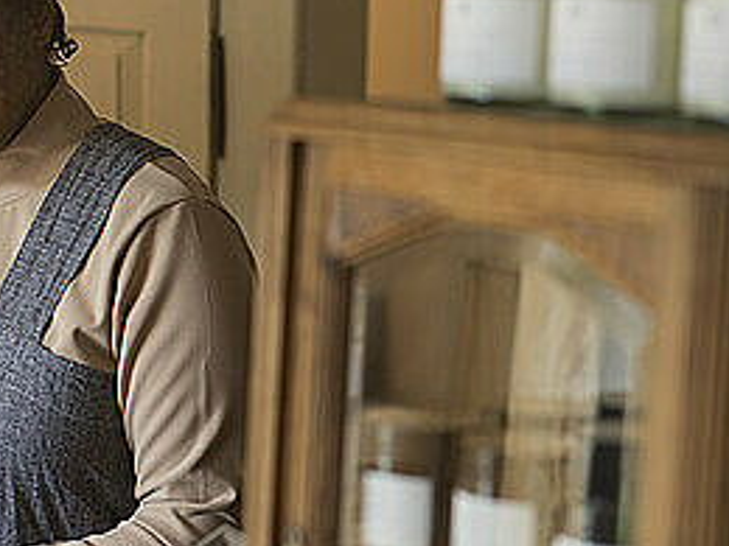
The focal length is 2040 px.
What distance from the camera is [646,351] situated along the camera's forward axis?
91 centimetres

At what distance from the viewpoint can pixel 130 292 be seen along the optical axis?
182 centimetres

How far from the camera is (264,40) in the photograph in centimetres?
282

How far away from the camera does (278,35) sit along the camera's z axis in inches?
110

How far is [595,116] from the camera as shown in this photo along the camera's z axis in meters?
0.98

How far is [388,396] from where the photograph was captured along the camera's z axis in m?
1.07

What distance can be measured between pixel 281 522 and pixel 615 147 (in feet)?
1.01

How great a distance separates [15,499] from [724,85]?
1.13m

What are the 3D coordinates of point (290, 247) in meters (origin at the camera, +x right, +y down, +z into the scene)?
(-0.04, -0.01, 1.08)

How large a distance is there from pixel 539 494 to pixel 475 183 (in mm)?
162

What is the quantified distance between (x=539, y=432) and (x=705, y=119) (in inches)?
7.2

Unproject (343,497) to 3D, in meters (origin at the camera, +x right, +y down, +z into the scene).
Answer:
(-0.01, 0.12, 1.07)

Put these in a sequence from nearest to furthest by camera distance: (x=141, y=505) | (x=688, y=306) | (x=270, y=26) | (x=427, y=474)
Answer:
(x=688, y=306)
(x=427, y=474)
(x=141, y=505)
(x=270, y=26)

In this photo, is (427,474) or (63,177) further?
(63,177)

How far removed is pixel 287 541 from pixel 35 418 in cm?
83

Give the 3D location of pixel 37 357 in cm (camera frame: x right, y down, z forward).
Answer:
(-30, 8, 187)

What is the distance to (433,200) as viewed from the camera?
101 cm

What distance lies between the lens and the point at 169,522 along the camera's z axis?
165 centimetres

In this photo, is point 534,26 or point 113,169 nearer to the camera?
point 534,26

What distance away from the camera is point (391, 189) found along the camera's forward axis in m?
1.03

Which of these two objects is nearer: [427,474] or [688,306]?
[688,306]

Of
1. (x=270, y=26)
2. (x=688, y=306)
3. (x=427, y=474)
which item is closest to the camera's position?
(x=688, y=306)

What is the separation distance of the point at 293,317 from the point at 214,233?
0.75 meters
